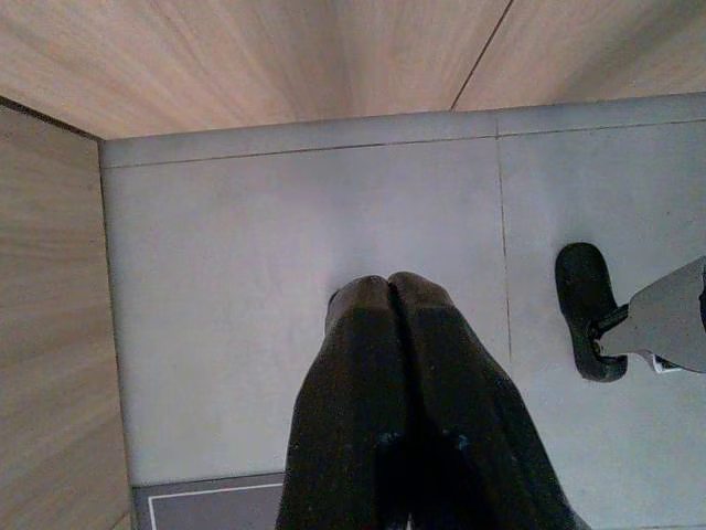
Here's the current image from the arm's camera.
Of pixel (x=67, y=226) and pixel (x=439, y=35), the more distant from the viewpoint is pixel (x=67, y=226).
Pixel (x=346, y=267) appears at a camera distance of 0.655 m.
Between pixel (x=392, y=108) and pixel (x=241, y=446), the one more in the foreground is pixel (x=392, y=108).
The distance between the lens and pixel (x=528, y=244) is 0.641 m.
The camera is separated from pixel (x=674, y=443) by 0.641 m.
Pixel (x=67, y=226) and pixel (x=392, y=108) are 0.448 m apart.
